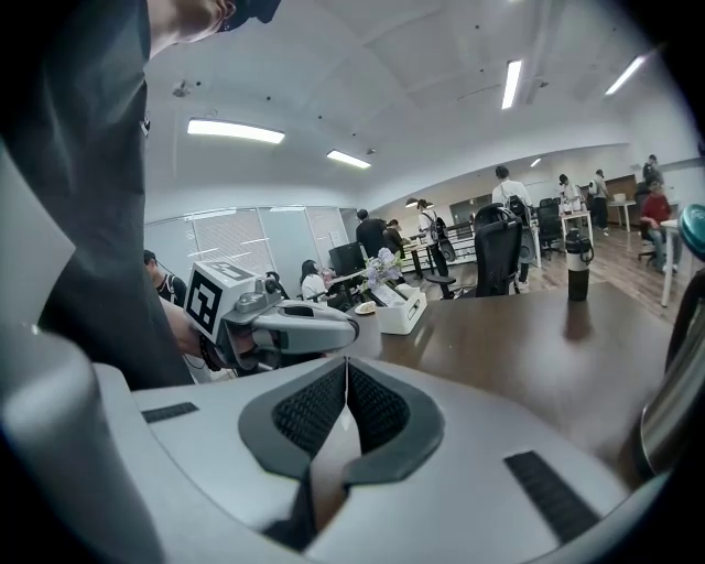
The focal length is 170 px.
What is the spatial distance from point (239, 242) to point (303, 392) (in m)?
3.241

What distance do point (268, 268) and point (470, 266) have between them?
4.521 meters

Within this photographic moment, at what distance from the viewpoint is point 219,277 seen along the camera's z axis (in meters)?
0.141

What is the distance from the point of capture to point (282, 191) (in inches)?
128.46

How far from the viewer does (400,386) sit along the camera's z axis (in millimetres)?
69

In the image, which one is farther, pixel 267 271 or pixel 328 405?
pixel 267 271

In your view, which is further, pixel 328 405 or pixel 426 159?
pixel 426 159

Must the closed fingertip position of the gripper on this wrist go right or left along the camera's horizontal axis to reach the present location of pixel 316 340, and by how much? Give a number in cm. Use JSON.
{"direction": "left", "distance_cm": 2.5}

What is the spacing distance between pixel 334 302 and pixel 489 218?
2.026 m

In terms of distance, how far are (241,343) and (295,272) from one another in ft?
10.913

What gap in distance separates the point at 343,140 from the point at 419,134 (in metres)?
1.962

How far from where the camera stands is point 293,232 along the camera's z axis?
11.174ft

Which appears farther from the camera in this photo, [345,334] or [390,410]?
[345,334]

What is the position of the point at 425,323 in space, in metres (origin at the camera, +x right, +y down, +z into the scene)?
(0.271, 0.164, 0.555)

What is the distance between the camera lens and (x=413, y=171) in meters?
3.845

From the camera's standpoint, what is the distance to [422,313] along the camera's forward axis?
2.079 ft

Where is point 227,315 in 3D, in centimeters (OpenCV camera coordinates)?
(-11.9, 3.7, 13.9)

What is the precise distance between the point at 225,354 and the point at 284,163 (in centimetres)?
439.6

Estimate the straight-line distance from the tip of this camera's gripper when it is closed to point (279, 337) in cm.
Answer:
7.8

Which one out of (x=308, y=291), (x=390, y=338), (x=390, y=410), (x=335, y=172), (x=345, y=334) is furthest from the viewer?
(x=335, y=172)

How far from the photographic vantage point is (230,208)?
2469 millimetres

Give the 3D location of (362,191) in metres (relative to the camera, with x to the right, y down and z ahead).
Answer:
(0.412, -2.734, 4.912)

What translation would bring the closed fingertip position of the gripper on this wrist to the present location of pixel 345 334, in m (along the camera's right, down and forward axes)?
(0.002, 0.003, 0.054)

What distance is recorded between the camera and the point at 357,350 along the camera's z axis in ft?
1.723

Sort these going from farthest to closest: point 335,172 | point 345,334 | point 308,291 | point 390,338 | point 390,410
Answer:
1. point 335,172
2. point 308,291
3. point 390,338
4. point 345,334
5. point 390,410

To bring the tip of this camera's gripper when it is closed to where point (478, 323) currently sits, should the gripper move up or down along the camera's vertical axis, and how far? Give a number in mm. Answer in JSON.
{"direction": "down", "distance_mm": 90}

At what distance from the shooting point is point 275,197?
3132mm
